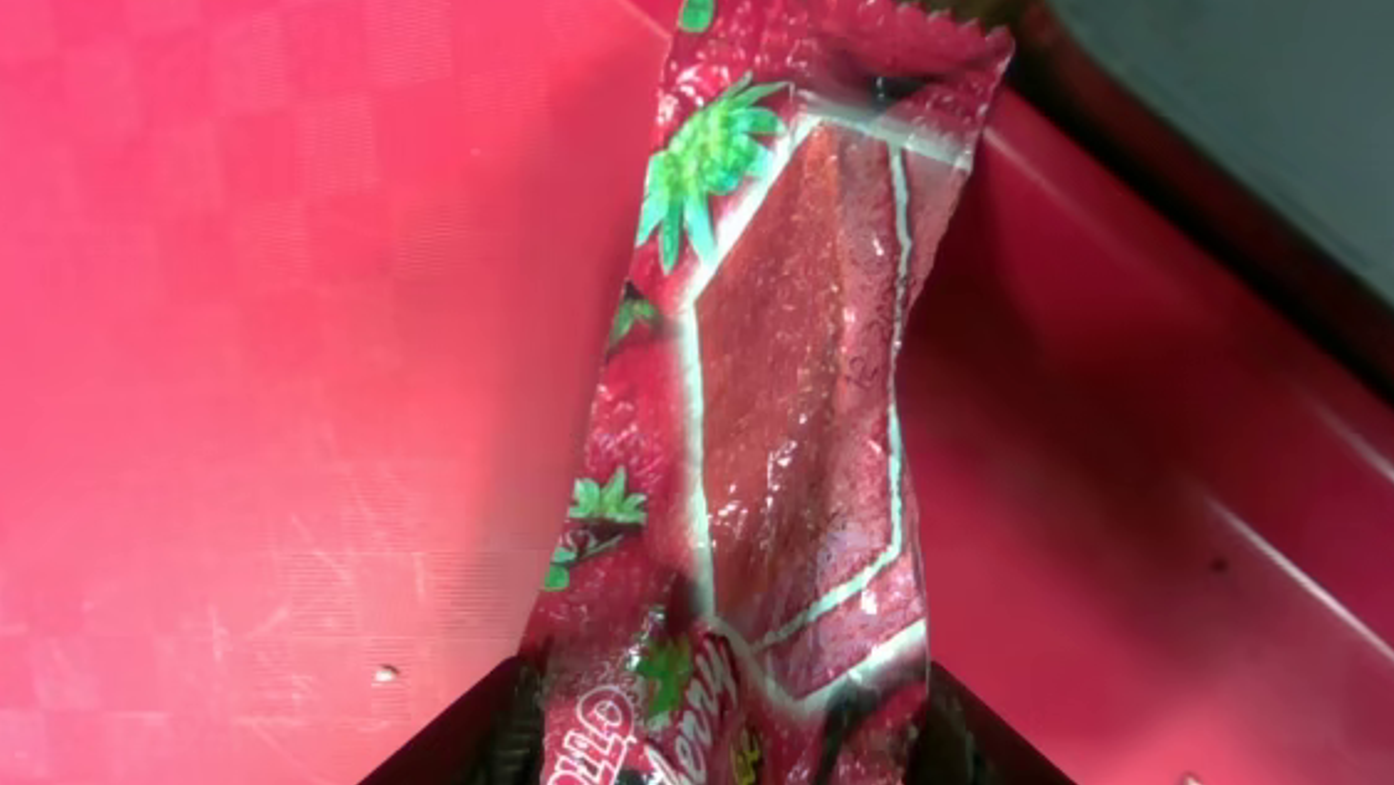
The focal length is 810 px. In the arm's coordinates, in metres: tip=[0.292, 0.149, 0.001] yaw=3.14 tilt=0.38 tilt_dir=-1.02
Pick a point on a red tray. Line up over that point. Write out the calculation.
Red tray: at (290, 157)
Spot straight below the gripper: (719, 695)
Error right in the image ~ -0.065 m
Error up in the image ~ 0.067 m
Image right, in the arm's axes = (cos(yaw), sin(yaw)) = (cos(3.14), sin(3.14)) = (-1.000, 0.002)
Image up, in the arm's axes = (-sin(yaw), cos(yaw)) = (-0.002, -1.000)
Move = error right * image right + error up * image up = -0.065 * (-1.000, 0.002) + 0.067 * (-0.002, -1.000) = (0.065, -0.067) m
Target = tip + move = (0.292, 0.149) + (0.065, -0.067) = (0.357, 0.082) m
Length of the move = sqrt(0.065**2 + (-0.067)**2) = 0.093 m
Lined up before the move (within 0.02 m)? 0.093 >= 0.02, so no
